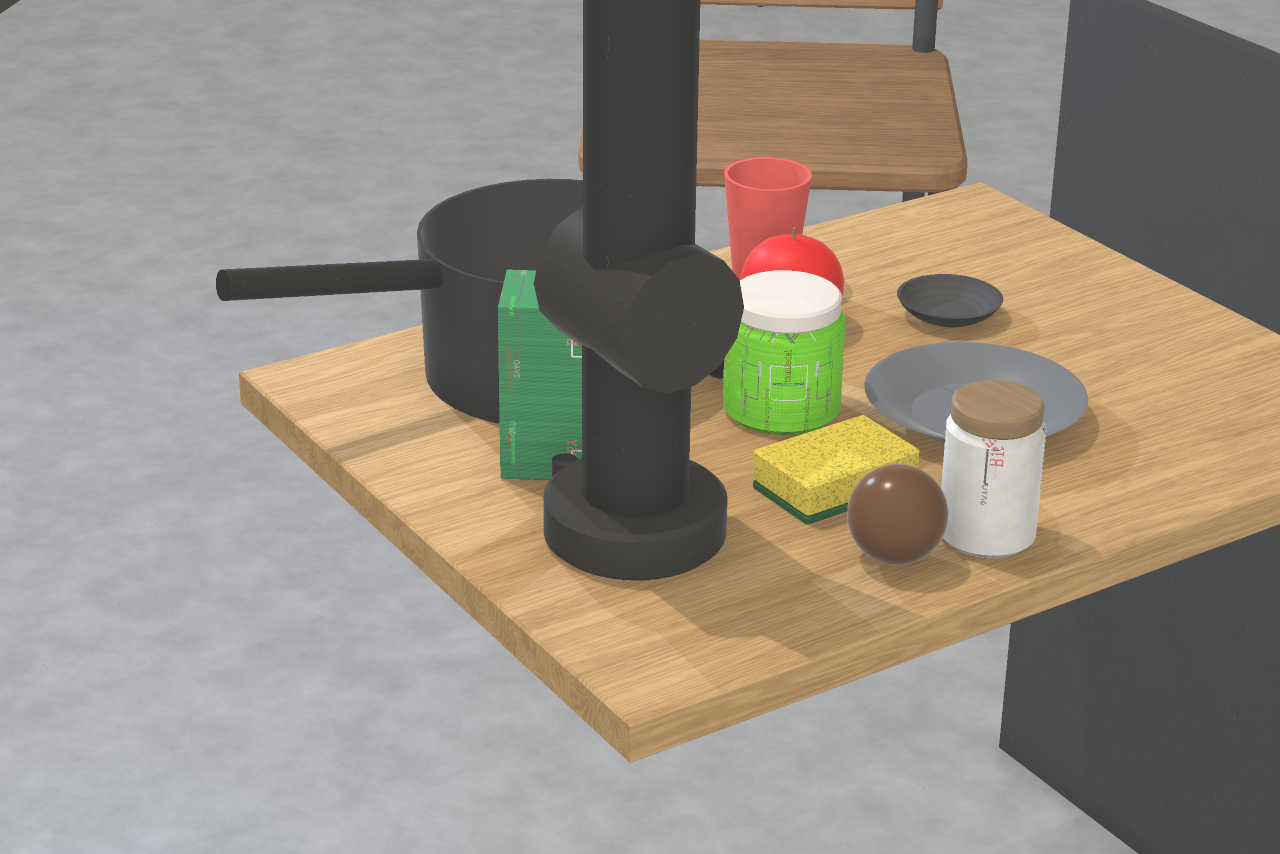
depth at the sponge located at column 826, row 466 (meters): 1.7
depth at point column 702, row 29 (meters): 4.6
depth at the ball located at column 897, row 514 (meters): 1.6
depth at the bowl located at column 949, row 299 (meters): 2.0
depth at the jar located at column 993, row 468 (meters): 1.6
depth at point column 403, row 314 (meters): 3.5
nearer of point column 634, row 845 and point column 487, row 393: point column 487, row 393
